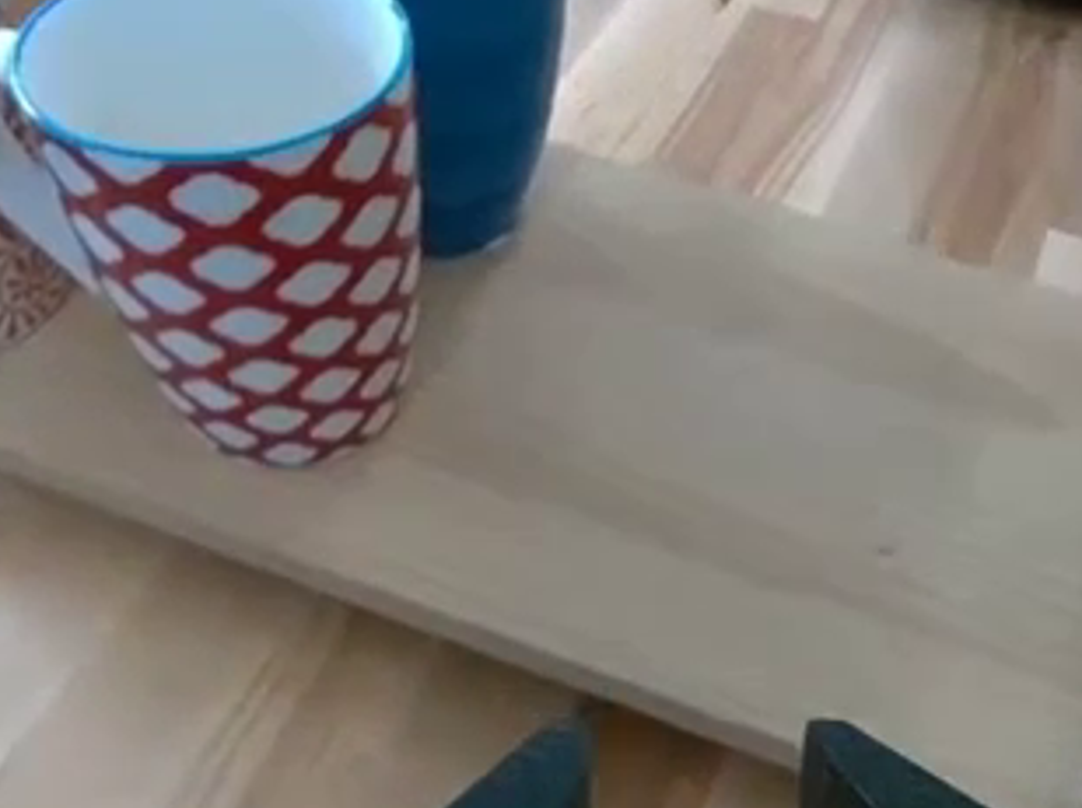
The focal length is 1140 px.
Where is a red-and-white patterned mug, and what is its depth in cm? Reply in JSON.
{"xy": [204, 75], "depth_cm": 25.4}
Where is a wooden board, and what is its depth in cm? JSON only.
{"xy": [744, 491], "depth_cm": 31.8}
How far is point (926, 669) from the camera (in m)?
0.29
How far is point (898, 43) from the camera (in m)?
0.55
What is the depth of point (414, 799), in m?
0.31
